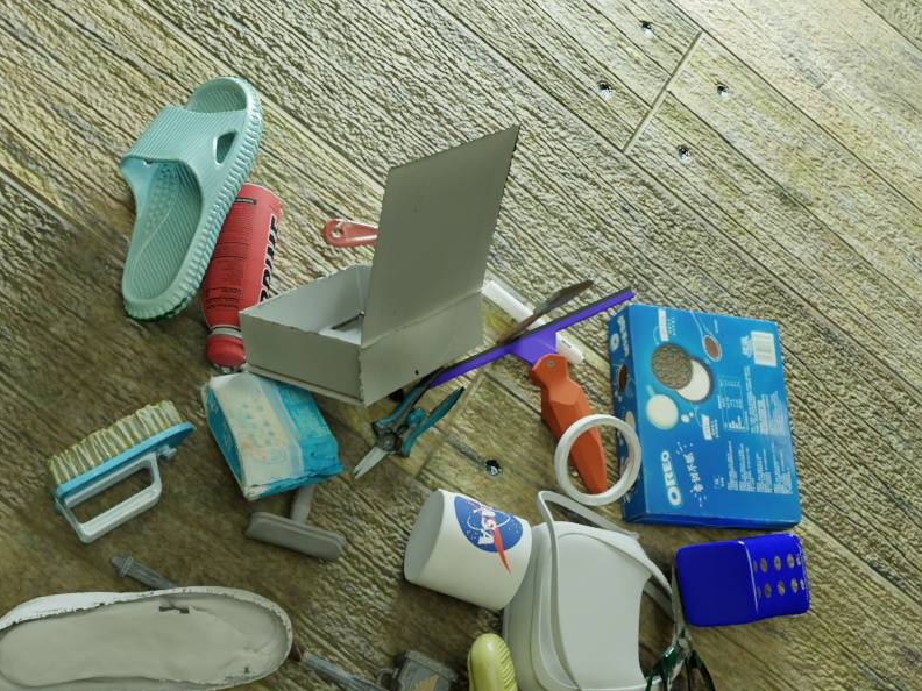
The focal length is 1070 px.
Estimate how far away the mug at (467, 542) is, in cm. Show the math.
Opposite edges: (411, 529), (526, 568)
Physical span across the line of sight ~ 11.6 cm
Apparent span = sqrt((526 - 411)**2 + (568 - 529)**2) = 121 px
Depth = focal length * physical span / apparent span = 1070 * 11.6 / 121 = 102.6 cm
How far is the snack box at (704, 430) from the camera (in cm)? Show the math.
Opposite edges: (704, 312), (704, 527)
Physical span across the line of sight ~ 23.5 cm
Apparent span = 527 - 312 = 215 px
Depth = focal length * physical span / apparent span = 1070 * 23.5 / 215 = 117.0 cm
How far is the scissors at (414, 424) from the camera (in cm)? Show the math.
Opposite edges: (437, 376), (353, 469)
Physical span across the line of sight ~ 12.4 cm
Apparent span = sqrt((437 - 353)**2 + (469 - 376)**2) = 125 px
Depth = focal length * physical span / apparent span = 1070 * 12.4 / 125 = 106.1 cm
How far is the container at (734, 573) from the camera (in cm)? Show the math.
Opposite edges: (678, 589), (806, 572)
Physical span across the line of sight ~ 13.1 cm
Apparent span = sqrt((806 - 678)**2 + (589 - 572)**2) = 129 px
Depth = focal length * physical span / apparent span = 1070 * 13.1 / 129 = 108.7 cm
